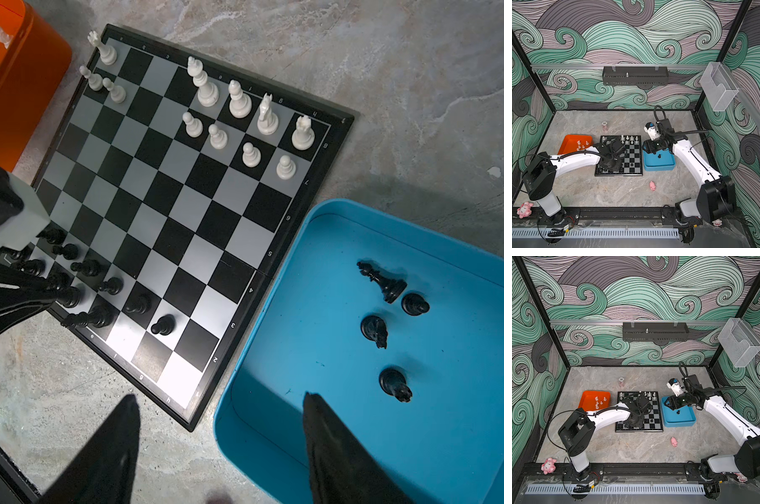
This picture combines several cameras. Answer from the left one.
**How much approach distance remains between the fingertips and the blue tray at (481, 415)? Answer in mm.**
65 mm

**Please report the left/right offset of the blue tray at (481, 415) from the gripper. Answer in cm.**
18.6 cm right

